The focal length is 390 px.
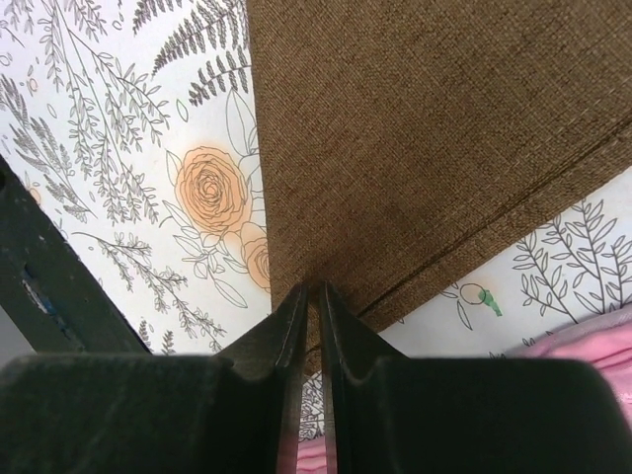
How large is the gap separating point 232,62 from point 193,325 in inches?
5.15

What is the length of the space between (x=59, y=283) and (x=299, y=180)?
20.7 cm

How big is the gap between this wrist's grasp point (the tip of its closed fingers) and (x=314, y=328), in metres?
0.020

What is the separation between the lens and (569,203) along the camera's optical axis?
0.108 m

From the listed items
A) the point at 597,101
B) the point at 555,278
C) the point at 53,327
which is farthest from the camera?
the point at 53,327

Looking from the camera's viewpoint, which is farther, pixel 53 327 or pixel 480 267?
pixel 53 327

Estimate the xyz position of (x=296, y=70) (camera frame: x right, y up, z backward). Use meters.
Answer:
(-0.007, 0.057, -0.128)

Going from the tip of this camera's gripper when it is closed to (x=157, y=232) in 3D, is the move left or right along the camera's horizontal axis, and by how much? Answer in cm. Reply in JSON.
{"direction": "left", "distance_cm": 7.8}

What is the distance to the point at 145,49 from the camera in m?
0.160

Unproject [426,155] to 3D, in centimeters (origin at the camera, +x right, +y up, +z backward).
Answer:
(3.4, 2.7, -12.1)

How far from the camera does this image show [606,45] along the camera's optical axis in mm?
95

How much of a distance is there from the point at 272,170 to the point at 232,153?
0.024 metres

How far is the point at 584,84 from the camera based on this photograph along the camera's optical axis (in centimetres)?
9.9

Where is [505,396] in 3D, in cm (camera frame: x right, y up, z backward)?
(1.6, -1.3, -3.2)

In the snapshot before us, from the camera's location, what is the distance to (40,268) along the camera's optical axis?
25.9cm

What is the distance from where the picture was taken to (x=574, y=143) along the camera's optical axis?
10.3 cm

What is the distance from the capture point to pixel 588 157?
4.06 inches

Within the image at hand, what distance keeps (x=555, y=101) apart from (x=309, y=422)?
0.546 ft

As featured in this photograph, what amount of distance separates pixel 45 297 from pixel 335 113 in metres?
0.255

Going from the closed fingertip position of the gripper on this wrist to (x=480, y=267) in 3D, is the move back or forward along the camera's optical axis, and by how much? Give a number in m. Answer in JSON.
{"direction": "back", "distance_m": 0.021}

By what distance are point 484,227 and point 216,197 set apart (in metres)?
0.108

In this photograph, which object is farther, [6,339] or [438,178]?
[6,339]

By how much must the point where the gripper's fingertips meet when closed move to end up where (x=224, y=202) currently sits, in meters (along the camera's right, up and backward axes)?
(-0.038, 0.036, -0.019)

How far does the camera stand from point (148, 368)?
3.4 cm

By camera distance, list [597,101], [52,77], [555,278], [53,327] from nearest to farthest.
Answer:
1. [597,101]
2. [555,278]
3. [52,77]
4. [53,327]

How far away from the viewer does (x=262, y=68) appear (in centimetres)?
13.4

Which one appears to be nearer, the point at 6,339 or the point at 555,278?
the point at 555,278
